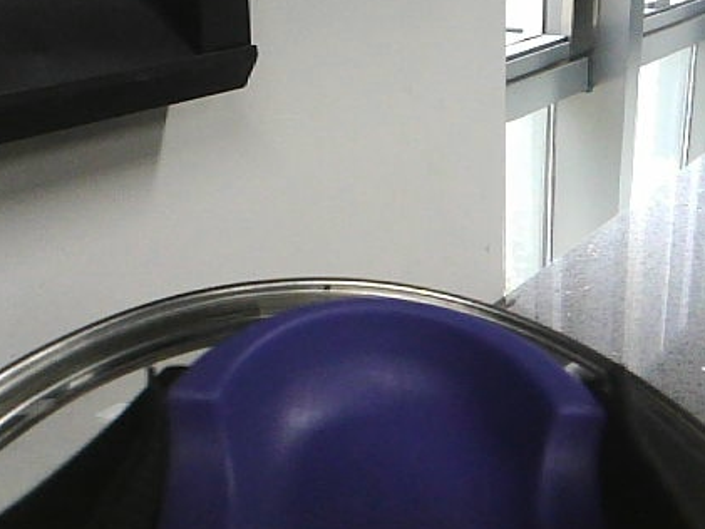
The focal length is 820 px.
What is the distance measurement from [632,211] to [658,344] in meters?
0.314

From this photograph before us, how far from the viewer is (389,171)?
65.3 centimetres

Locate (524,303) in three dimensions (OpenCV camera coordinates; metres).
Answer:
(0.173, 0.039, 0.826)

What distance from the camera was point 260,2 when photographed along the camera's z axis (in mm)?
509

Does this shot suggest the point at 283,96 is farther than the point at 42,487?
Yes

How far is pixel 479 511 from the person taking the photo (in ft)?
0.343

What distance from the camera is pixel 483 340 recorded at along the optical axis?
114 mm

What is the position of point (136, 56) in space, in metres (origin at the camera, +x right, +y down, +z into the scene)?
(-0.101, -0.098, 0.388)

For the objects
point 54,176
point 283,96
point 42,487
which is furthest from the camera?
point 283,96

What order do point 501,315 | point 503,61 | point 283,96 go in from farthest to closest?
point 503,61
point 283,96
point 501,315

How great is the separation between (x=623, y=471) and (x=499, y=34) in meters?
0.674

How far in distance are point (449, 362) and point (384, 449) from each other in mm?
15

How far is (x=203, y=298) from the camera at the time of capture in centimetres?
18.5

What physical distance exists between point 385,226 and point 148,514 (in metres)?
0.580

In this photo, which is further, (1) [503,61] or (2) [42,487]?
(1) [503,61]

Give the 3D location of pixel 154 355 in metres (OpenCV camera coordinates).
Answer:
(-0.041, 0.019, 0.177)

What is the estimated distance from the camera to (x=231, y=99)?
513mm

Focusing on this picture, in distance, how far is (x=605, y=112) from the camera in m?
1.591

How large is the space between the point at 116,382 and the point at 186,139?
1.336 ft

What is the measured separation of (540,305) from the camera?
32.34 inches

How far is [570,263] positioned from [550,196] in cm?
83.6

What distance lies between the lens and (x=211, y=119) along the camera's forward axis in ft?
1.655

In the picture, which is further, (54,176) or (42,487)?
(54,176)
